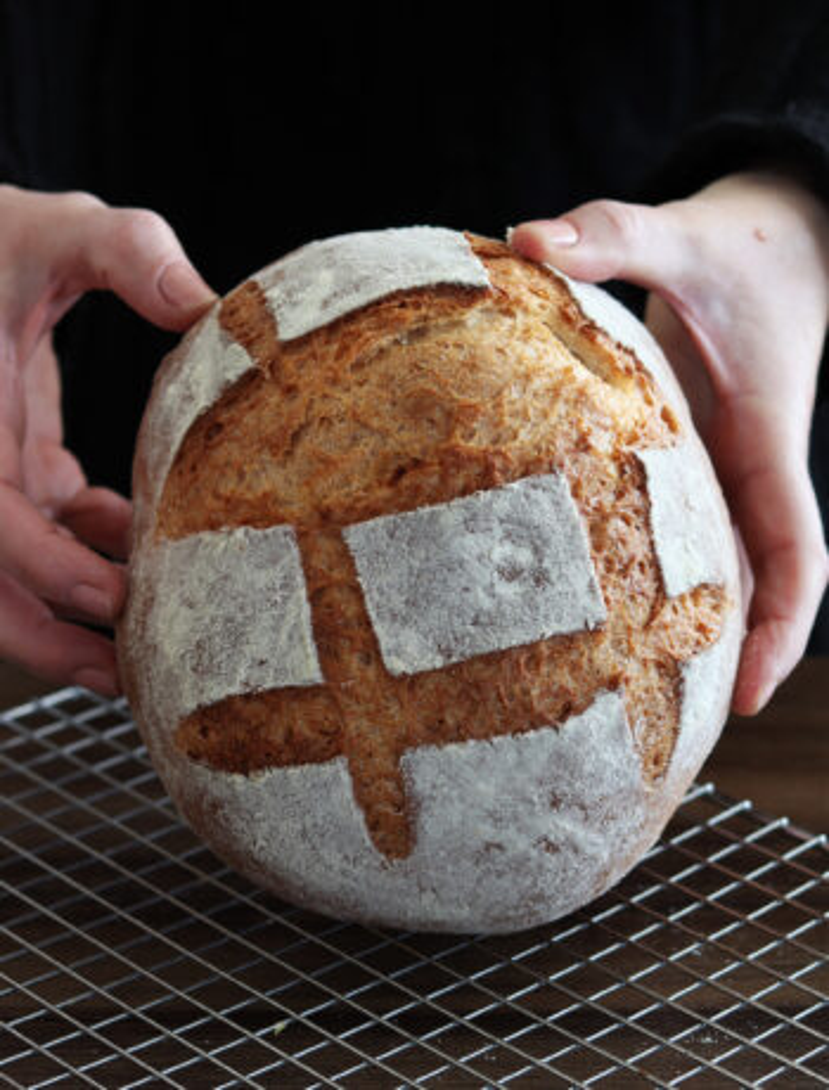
Input: In this picture, how far from the camera is point 730,366? Roughly is fine.
Output: In camera coordinates, point 730,366 has a depth of 87 centimetres.
Input: Which one's nearer, point 508,157 or the round bread loaf @ 427,584?
Output: Depth-wise, of point 508,157 and the round bread loaf @ 427,584, the nearer is the round bread loaf @ 427,584.
Input: What distance separates point 524,55 from the camera? Roughly is fine.
Output: Seen from the camera, point 524,55 lies at a depth of 102 centimetres.
Input: Check: point 339,15 nearer than 230 centimetres to camera?
Output: yes
Input: Estimate the distance that separates the round bread loaf @ 427,584 and point 524,55. Roughly is fine.
Output: Going straight from the round bread loaf @ 427,584 to point 524,55 covers 35 centimetres.
Input: What's the as-the-crow-flies distance from point 730,366 to point 508,157? Roughly is fine.
Output: A string stretched from point 730,366 to point 508,157 would measure 21 centimetres.
